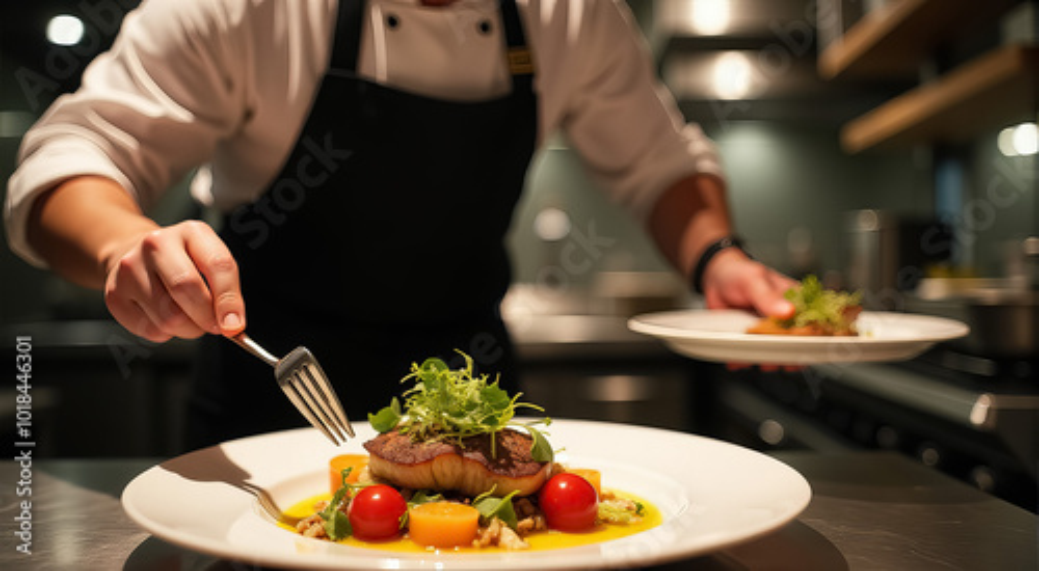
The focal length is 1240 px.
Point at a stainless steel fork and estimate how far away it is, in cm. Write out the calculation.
Location: (306, 389)
Edges: (244, 333), (352, 437)
Size in the image = sqrt((352 - 244)^2 + (437 - 333)^2) = 150 px
Real size ≈ 7.6 cm
Distance = focal length * real size / size in the image = 1240 * 7.6 / 150 = 62.8 cm
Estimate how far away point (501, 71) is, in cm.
93.9
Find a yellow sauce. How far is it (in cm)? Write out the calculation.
Location: (533, 540)
Edges: (279, 524), (657, 524)
Size in the image = 657 - 279 = 378 px
Real size ≈ 18.3 cm
Distance = focal length * real size / size in the image = 1240 * 18.3 / 378 = 60.0 cm
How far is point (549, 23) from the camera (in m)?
0.943
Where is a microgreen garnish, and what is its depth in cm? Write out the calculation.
Location: (458, 408)
Edges: (370, 414), (549, 422)
Size in the image = sqrt((549 - 370)^2 + (422 - 414)^2) = 179 px
Real size ≈ 9.3 cm
Distance = focal length * real size / size in the image = 1240 * 9.3 / 179 = 64.4 cm
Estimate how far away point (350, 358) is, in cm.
92.5
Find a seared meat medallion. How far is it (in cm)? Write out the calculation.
Location: (458, 464)
Edges: (370, 457), (551, 468)
Size in the image = sqrt((551 - 370)^2 + (468 - 457)^2) = 181 px
Real size ≈ 9.1 cm
Distance = focal length * real size / size in the image = 1240 * 9.1 / 181 = 62.3 cm
